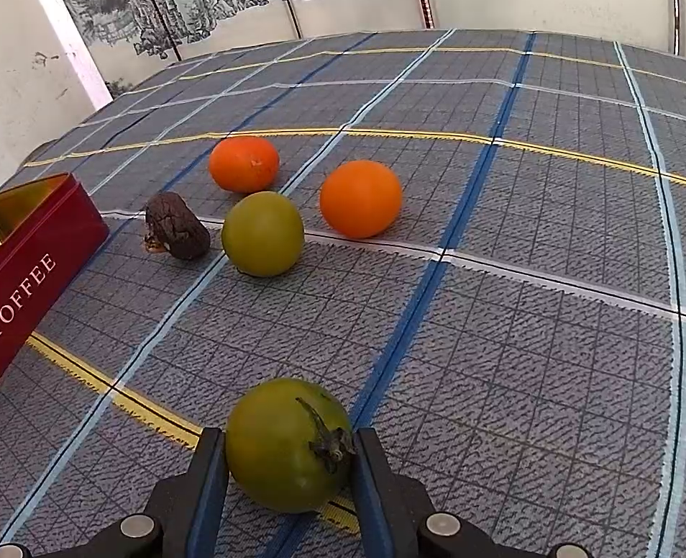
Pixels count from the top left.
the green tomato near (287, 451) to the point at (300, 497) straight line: 0.014 m
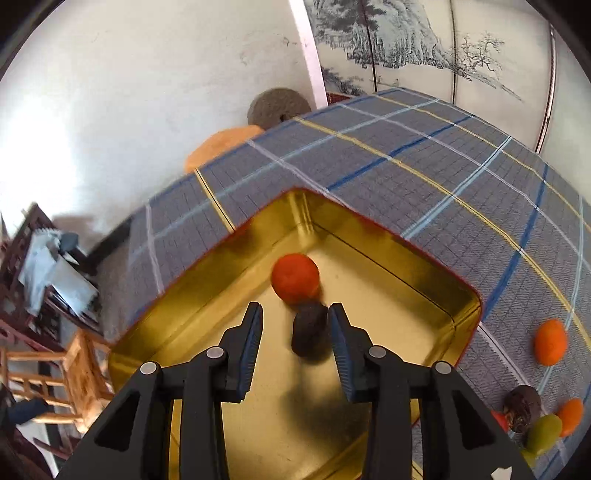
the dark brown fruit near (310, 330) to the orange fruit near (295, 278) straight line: 0.040 m
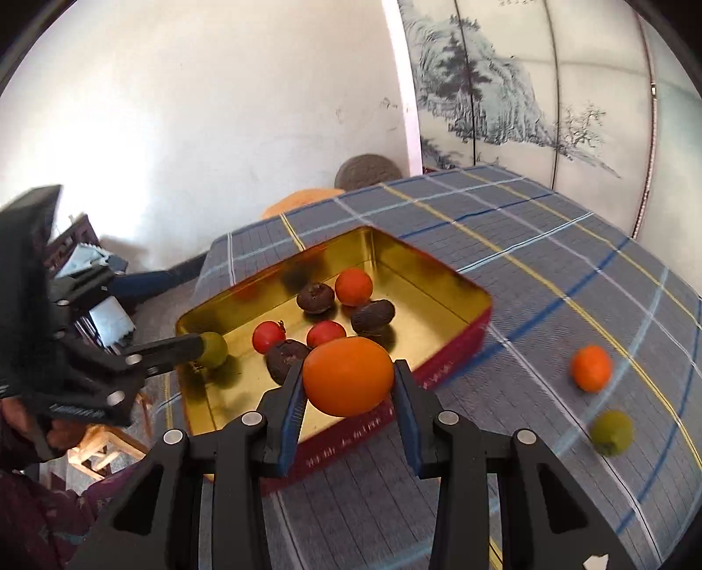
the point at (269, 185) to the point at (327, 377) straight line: 1.661 m
